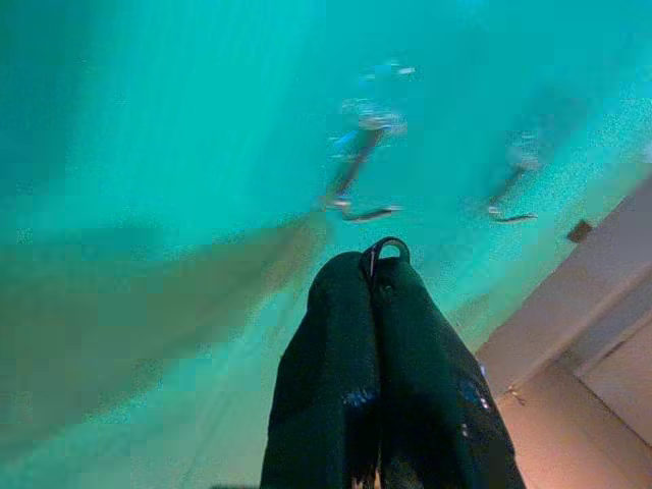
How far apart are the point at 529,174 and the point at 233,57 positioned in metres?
0.145

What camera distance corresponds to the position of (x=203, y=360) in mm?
119

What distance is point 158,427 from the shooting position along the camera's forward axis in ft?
0.430

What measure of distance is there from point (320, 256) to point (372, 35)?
0.058 metres

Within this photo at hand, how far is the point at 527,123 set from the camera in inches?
5.39

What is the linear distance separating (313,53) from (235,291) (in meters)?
0.060

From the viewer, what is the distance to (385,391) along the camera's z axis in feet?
0.213

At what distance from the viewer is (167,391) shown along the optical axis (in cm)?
12.0

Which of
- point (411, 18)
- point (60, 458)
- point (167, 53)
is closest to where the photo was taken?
point (167, 53)

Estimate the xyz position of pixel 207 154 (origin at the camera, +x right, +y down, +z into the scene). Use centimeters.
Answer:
(-2.1, -1.6, 7.2)

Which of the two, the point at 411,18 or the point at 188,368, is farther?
the point at 188,368

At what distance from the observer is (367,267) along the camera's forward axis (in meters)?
0.101

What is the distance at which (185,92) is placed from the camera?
6.2cm

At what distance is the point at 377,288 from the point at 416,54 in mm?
50

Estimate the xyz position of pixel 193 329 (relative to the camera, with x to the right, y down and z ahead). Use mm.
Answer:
(-34, 22, 105)

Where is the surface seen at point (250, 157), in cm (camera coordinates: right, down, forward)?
(-1.5, -1.6, 7.9)

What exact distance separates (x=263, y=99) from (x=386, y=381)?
0.051m

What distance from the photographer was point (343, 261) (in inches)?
4.09

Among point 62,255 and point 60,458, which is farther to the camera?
point 60,458

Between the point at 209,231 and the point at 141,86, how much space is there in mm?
34

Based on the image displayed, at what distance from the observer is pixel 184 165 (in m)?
0.071

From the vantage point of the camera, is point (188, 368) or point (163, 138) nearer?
point (163, 138)

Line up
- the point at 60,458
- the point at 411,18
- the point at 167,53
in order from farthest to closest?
1. the point at 60,458
2. the point at 411,18
3. the point at 167,53
